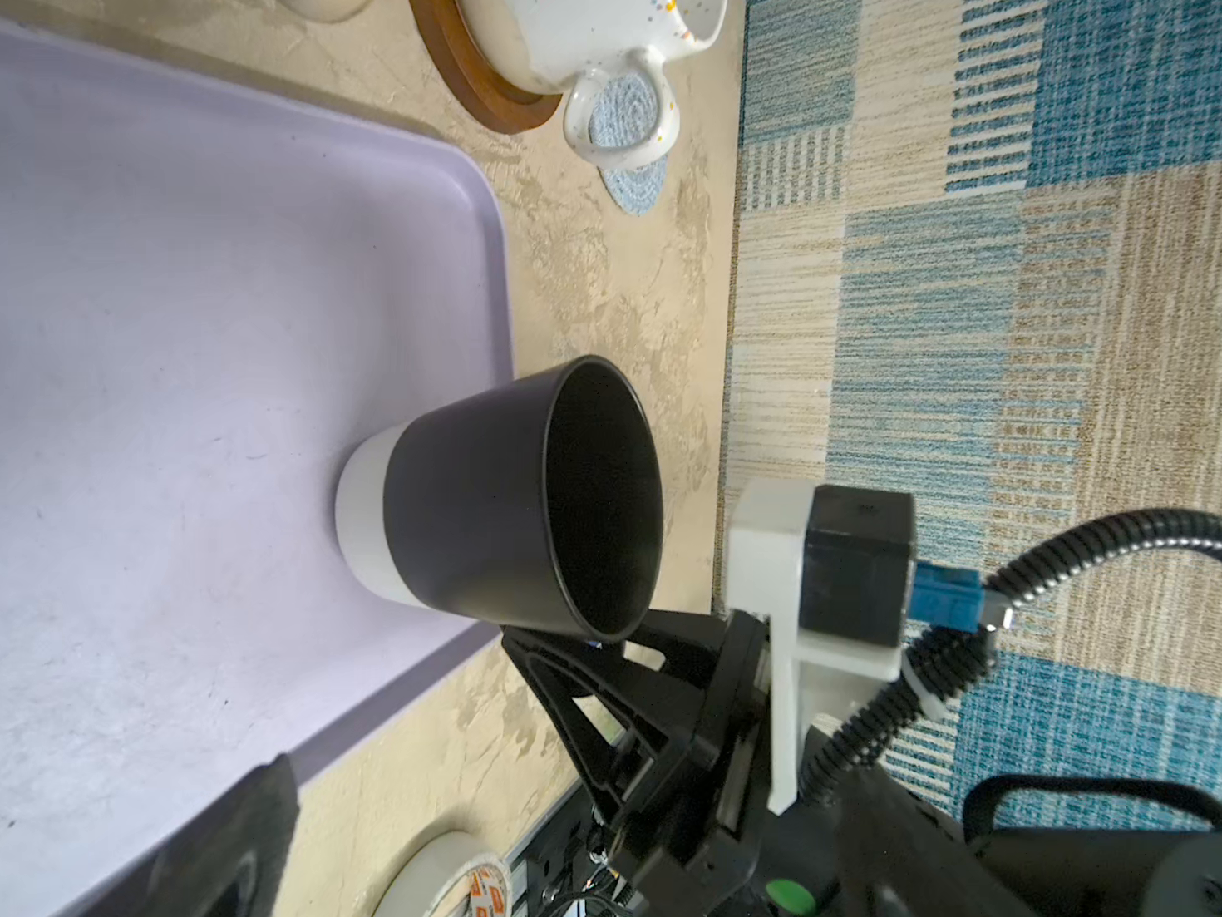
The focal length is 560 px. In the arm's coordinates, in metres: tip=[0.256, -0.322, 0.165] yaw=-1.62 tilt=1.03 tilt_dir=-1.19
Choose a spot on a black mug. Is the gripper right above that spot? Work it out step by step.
Black mug: at (496, 507)
Going straight down, the gripper lands at: (158, 629)
Offset right in the picture ≈ 0.048 m
Offset up in the picture ≈ 0.037 m
Picture right, in the arm's axes = (cos(yaw), sin(yaw)) = (cos(-1.62), sin(-1.62)) = (-0.049, -0.999)
Picture up, in the arm's axes = (-sin(yaw), cos(yaw)) = (0.999, -0.049)
Move = offset right * picture right + offset up * picture up = 0.048 * (-0.049, -0.999) + 0.037 * (0.999, -0.049) = (0.035, -0.050) m
Target = tip + move = (0.256, -0.322) + (0.035, -0.050) = (0.291, -0.372) m
Length of the move = sqrt(0.035^2 + (-0.050)^2) = 0.061 m
Lined up (within 0.02 m)? 0.061 >= 0.02, so no
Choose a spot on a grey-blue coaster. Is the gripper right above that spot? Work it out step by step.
Grey-blue coaster: at (623, 112)
Going straight down, the gripper lands at: (158, 629)
Offset right in the picture ≈ 0.274 m
Offset up in the picture ≈ 0.249 m
Picture right, in the arm's axes = (cos(yaw), sin(yaw)) = (cos(-1.62), sin(-1.62)) = (-0.049, -0.999)
Picture up, in the arm's axes = (-sin(yaw), cos(yaw)) = (0.999, -0.049)
Move = offset right * picture right + offset up * picture up = 0.274 * (-0.049, -0.999) + 0.249 * (0.999, -0.049) = (0.235, -0.286) m
Target = tip + move = (0.256, -0.322) + (0.235, -0.286) = (0.491, -0.608) m
Length of the move = sqrt(0.235^2 + (-0.286)^2) = 0.370 m
Lined up (within 0.02 m)? 0.370 >= 0.02, so no
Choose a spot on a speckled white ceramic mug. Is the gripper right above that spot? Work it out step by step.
Speckled white ceramic mug: at (557, 46)
Going straight down, the gripper lands at: (158, 629)
Offset right in the picture ≈ 0.131 m
Offset up in the picture ≈ 0.203 m
Picture right, in the arm's axes = (cos(yaw), sin(yaw)) = (cos(-1.62), sin(-1.62)) = (-0.049, -0.999)
Picture up, in the arm's axes = (-sin(yaw), cos(yaw)) = (0.999, -0.049)
Move = offset right * picture right + offset up * picture up = 0.131 * (-0.049, -0.999) + 0.203 * (0.999, -0.049) = (0.196, -0.141) m
Target = tip + move = (0.256, -0.322) + (0.196, -0.141) = (0.452, -0.463) m
Length of the move = sqrt(0.196^2 + (-0.141)^2) = 0.241 m
Lined up (within 0.02 m)? 0.241 >= 0.02, so no
